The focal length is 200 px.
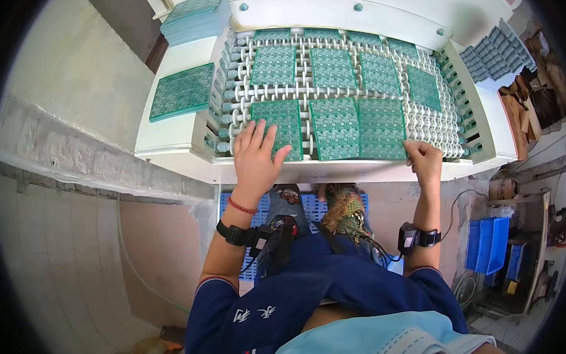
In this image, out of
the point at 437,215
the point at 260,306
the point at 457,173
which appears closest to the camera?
the point at 260,306

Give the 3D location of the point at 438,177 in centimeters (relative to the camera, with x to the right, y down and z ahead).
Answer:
(29.5, 0.0, 28.4)

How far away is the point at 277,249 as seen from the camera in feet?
1.52

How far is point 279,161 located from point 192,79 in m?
0.24

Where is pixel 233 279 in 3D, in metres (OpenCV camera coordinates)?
(-0.104, 0.212, 0.355)

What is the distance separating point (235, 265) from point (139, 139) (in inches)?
12.92

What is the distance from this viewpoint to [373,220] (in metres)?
1.06

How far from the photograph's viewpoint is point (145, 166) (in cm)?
62.6

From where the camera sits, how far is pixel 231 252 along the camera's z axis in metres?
0.35

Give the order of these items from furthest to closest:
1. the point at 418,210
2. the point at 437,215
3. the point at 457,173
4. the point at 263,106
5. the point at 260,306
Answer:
the point at 457,173, the point at 263,106, the point at 418,210, the point at 437,215, the point at 260,306

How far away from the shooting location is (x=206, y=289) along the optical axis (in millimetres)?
295

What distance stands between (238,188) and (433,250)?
1.405ft

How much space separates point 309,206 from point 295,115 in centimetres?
95.2

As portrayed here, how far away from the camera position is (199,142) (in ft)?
1.11

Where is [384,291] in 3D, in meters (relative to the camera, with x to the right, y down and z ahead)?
(0.144, 0.162, 0.213)

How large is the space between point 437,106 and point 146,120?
712 mm

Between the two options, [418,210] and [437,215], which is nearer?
[437,215]

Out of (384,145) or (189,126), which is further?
(384,145)

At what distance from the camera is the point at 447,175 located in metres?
0.63

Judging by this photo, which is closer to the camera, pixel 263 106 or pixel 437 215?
pixel 437 215

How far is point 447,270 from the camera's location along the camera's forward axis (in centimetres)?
110.7

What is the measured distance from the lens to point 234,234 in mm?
356

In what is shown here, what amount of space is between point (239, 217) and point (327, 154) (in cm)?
21.0
